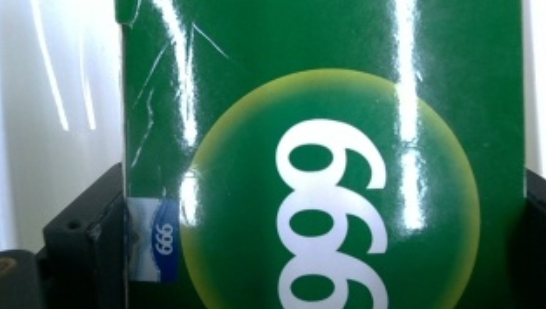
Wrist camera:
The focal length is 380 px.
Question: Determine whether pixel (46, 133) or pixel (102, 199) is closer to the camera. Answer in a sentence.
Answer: That would be pixel (102, 199).

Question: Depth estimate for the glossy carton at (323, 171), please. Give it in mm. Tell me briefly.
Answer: About 72mm.

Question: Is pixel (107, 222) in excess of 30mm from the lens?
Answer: Yes

